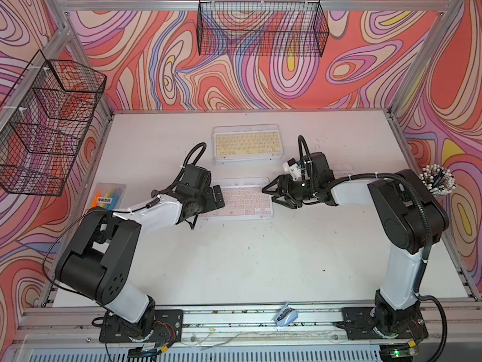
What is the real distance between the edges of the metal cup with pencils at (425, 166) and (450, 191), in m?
0.087
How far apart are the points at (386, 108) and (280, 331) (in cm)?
95.3
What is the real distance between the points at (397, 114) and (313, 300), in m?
0.846
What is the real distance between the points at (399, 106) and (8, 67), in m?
1.314
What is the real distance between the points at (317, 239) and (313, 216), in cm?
7.2
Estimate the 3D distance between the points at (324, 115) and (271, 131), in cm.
26.8
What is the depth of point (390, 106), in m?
1.248
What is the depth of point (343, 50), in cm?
105.1
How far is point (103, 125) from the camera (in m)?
1.242
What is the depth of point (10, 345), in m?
0.725
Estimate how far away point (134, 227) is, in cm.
47.6
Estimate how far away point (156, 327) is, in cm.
74.2
